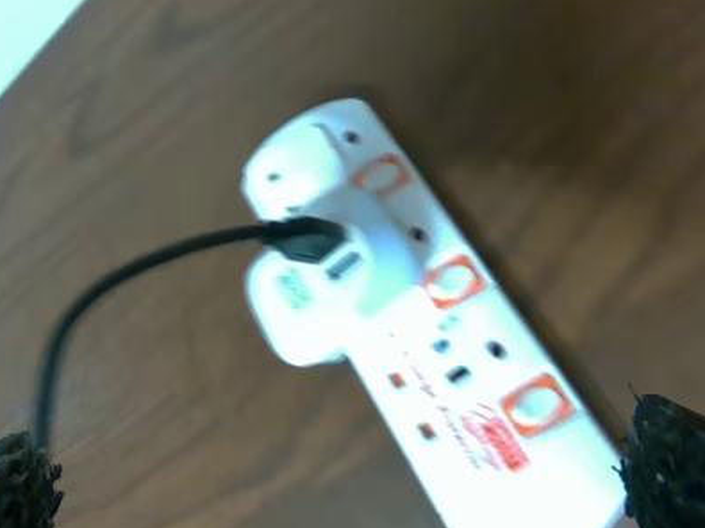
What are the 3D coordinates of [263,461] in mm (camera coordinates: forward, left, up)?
(277, 43, -95)

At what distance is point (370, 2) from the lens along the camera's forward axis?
0.28m

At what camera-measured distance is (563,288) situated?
0.757ft

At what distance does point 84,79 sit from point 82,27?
0.129ft

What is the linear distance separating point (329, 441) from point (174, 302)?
116 millimetres

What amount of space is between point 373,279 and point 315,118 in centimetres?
9.1

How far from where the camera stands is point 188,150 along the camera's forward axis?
1.051ft

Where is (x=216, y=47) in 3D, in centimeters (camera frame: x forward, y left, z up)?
(32.0, 7.7, 12.3)

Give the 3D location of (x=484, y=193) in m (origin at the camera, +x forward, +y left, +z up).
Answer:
(0.248, -0.055, 0.030)

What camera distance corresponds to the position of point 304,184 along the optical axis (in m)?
0.25

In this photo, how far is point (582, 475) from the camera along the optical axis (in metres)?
0.20

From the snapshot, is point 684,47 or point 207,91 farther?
point 207,91

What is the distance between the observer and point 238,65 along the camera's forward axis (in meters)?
0.31

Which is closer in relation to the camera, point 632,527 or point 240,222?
point 632,527

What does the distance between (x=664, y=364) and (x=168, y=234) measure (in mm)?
245

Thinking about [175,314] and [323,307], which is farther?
[175,314]

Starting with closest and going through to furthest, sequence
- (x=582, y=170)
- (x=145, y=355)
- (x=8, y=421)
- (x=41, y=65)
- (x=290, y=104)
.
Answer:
(x=582, y=170), (x=290, y=104), (x=145, y=355), (x=8, y=421), (x=41, y=65)

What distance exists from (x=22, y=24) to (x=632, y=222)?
1.283 feet

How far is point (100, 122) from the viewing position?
354mm

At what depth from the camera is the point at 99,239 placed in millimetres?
343

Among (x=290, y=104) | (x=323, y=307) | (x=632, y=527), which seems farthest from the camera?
(x=290, y=104)

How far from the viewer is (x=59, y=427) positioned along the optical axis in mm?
340

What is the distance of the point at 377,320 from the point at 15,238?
295mm
